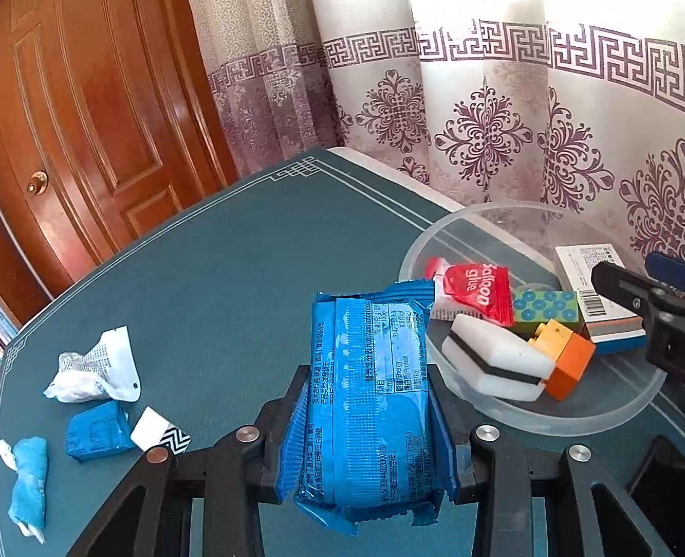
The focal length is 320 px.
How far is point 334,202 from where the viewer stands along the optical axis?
15.38 inches

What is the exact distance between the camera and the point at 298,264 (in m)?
0.32

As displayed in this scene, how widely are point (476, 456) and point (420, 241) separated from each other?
20.4 cm

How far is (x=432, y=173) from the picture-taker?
0.36 m

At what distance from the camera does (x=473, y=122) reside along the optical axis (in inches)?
11.51

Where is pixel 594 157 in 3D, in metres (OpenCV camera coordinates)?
(0.222, -0.113, 0.201)

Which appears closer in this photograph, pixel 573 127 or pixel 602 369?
pixel 602 369

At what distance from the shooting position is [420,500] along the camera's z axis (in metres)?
0.08

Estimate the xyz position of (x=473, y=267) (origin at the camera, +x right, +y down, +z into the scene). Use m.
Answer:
(0.099, -0.009, 0.226)

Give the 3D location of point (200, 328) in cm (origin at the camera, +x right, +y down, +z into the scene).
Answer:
(-13.7, 4.6, 28.0)

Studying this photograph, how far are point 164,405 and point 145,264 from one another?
247 mm

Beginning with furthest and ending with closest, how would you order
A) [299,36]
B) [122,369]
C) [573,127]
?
[299,36] > [122,369] > [573,127]

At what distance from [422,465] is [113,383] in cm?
27.2

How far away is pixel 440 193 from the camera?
368 mm

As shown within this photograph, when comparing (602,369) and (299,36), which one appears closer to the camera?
(602,369)

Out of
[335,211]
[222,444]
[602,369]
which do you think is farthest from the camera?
[335,211]

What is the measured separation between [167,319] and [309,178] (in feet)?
0.93

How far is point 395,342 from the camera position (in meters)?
0.11

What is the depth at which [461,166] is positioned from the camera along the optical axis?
32.8 cm

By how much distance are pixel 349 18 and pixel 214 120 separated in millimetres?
634

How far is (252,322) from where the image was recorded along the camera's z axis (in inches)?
10.74

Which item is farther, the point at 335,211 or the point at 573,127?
the point at 335,211

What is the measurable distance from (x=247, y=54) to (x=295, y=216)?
0.34 m
